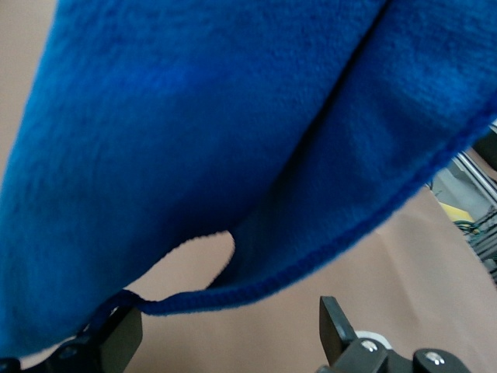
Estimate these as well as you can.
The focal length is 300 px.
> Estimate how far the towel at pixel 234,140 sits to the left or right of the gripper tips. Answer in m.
Right by 0.005 metres
